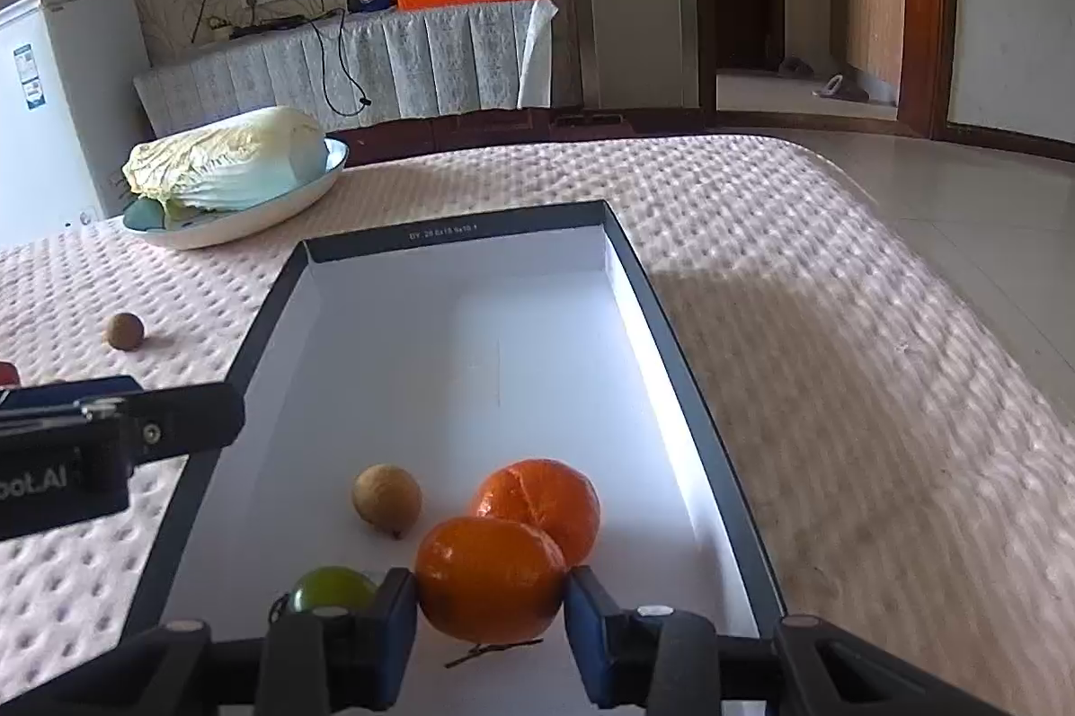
If the camera faces along -z, as in OpenGL, which would have the larger z coordinate, the small brown fruit at (x=387, y=494) or the mandarin at (x=487, y=575)?
the mandarin

Pulled directly away from the camera, would the small brown fruit at (x=387, y=494) lead the way ahead of the mandarin at (x=487, y=575)?
yes

